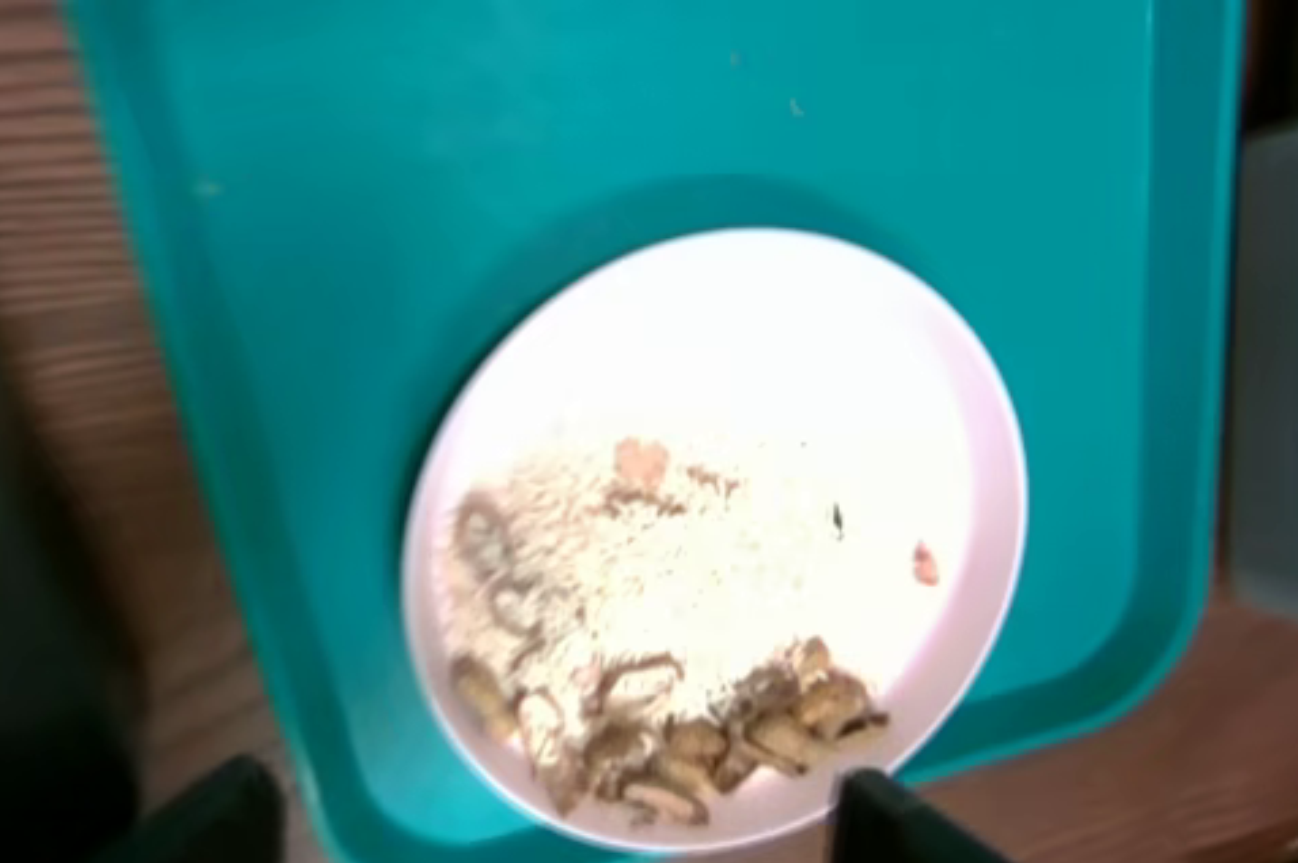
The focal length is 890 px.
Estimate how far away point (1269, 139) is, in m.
0.264
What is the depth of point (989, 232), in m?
0.260
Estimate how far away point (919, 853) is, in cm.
7.4
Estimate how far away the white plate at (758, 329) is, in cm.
24.8
